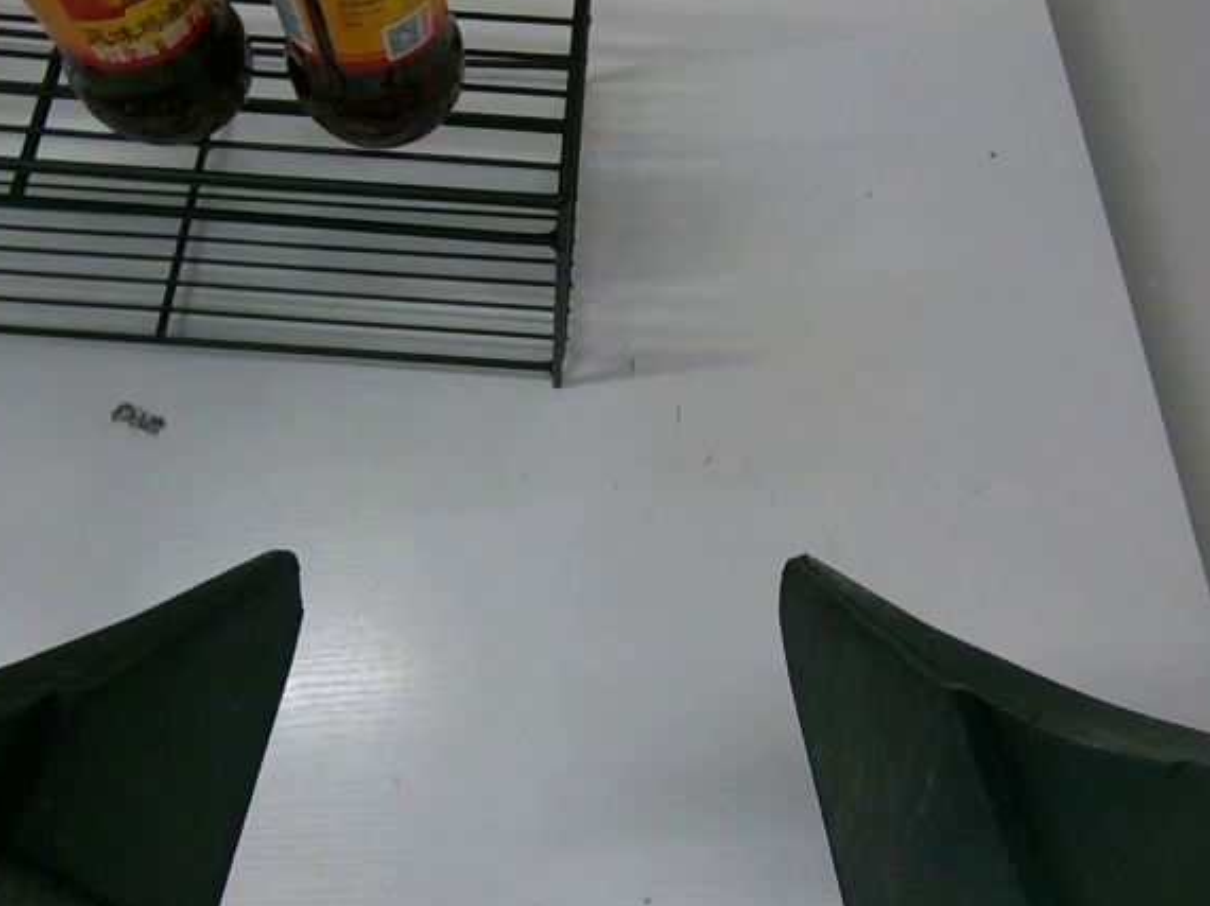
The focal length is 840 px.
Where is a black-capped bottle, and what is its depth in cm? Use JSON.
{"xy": [372, 32], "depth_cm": 26.6}
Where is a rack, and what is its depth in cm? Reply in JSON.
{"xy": [274, 238], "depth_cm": 46.4}
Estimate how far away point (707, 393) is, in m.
0.448
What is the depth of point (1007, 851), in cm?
7.0
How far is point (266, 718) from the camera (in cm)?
13.4
